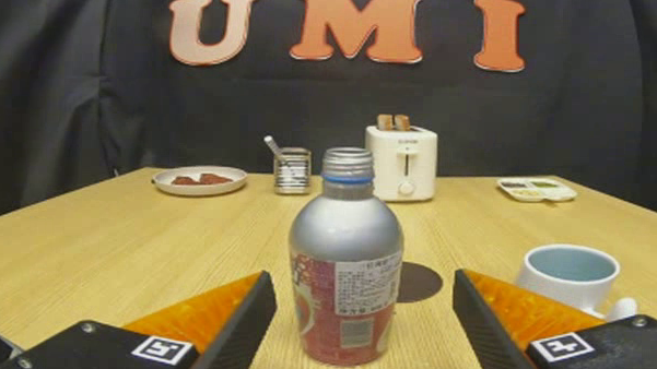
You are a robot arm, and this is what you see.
Query: What's the depth to the small tin? (in inches)
Result: 26.4 in
Query: Jaw opening for the bottle? (in inches)
Result: 2.5 in
Query: Which has the lower depth value, the shallow tray or the bottle?
Result: the bottle
Query: Measure the dark round coaster at pixel [423, 282] to the counter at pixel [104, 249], straight line. (in inches)
Result: 15.0 in
Query: How far does the camera sit from the dark round coaster? (in inches)
Result: 13.4 in
Query: From this vantage point, how far off is the toaster? (in inches)
Result: 24.7 in
